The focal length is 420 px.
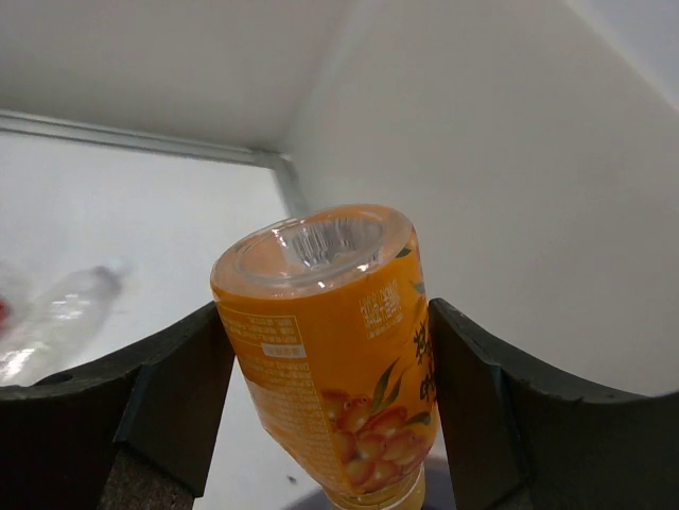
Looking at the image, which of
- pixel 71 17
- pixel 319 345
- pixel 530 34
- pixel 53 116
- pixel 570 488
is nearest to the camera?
pixel 570 488

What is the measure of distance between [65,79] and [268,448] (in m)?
0.66

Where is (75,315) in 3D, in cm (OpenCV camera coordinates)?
(-34.6, 8.0, 52.2)

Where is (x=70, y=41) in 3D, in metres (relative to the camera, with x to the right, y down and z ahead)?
(-0.421, -0.317, 0.622)

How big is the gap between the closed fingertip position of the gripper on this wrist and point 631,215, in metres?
0.39

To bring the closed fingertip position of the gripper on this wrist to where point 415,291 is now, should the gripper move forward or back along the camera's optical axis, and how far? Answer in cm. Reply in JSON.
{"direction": "back", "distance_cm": 3.9}

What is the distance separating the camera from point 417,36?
64.1 cm

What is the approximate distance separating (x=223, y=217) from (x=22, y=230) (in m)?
0.29

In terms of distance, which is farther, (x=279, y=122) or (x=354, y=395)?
(x=279, y=122)

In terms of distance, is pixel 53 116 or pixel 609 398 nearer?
pixel 609 398

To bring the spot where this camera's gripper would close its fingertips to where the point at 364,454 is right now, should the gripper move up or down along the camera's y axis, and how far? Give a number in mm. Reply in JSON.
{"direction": "down", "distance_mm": 37}

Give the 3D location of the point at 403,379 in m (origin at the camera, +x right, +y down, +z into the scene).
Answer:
(0.015, 0.034, 0.112)

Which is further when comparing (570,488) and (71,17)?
(71,17)

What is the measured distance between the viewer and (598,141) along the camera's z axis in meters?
0.43

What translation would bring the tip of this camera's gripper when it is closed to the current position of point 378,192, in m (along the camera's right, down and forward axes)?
(0.056, -0.120, 0.566)

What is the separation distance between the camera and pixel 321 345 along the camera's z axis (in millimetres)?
99

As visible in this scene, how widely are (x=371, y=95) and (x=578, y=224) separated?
1.394 ft

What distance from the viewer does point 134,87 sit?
2.349ft

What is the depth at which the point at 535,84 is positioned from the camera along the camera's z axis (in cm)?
48.8

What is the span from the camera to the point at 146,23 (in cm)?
63.7

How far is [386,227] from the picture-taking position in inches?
4.69

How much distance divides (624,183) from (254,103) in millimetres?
664

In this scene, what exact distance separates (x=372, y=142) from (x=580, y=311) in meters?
0.43

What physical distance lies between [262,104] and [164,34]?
223mm

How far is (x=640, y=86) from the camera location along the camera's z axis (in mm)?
406

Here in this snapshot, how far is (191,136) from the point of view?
0.85 meters

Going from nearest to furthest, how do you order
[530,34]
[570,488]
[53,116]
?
[570,488]
[530,34]
[53,116]
